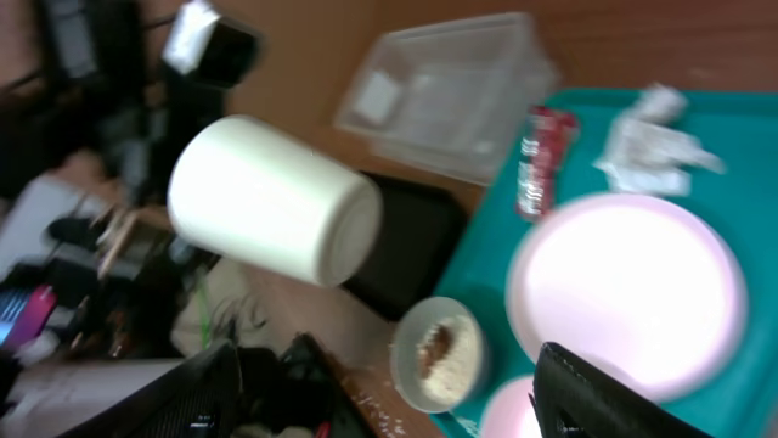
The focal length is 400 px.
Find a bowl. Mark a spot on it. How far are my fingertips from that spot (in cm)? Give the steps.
Where the fingertips would meet: pixel (384, 362), depth ≈ 9.5 cm
Bowl: pixel (435, 309), depth ≈ 46.1 cm
Ahead = object depth − fingertip depth = 46.1 − 9.5 = 36.6 cm
Right of the fingertips ≈ 5.9 cm
Down from the fingertips ≈ 7.3 cm
Straight-line distance = √(ahead² + right² + down²) = √(36.6² + 5.9² + 7.3²) = 37.8 cm
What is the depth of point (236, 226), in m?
0.186
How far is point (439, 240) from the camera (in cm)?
50.3
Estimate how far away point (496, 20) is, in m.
0.481
